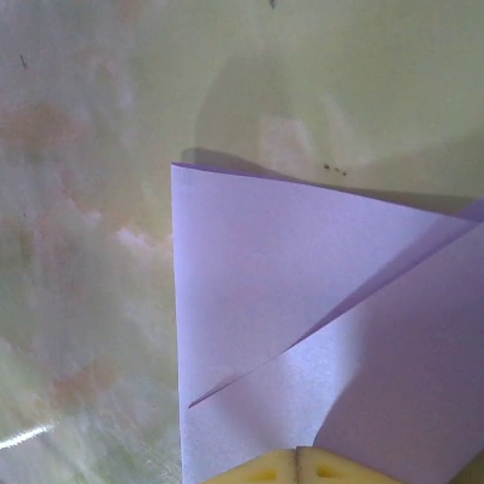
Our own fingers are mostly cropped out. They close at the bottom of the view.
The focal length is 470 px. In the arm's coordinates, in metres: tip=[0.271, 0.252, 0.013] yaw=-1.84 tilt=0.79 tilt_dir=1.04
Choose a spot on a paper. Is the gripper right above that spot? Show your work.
Paper: at (300, 275)
Where the gripper would land: (305, 465)
Gap right in the image ≈ 0.001 m
Gap up in the image ≈ 0.040 m
Image right, in the arm's axes = (cos(yaw), sin(yaw)) = (cos(-1.84), sin(-1.84)) = (-0.266, -0.964)
Image up, in the arm's axes = (-sin(yaw), cos(yaw)) = (0.964, -0.266)
Move = gap right × image right + gap up × image up = 0.001 × (-0.266, -0.964) + 0.040 × (0.964, -0.266) = (0.038, -0.012) m
New position = tip + move = (0.271, 0.252) + (0.038, -0.012) = (0.309, 0.240) m
Distance to move = √(0.038² + (-0.012)²) = 0.040 m
Lined up (within 0.02 m)? 0.040 ≥ 0.02, so no
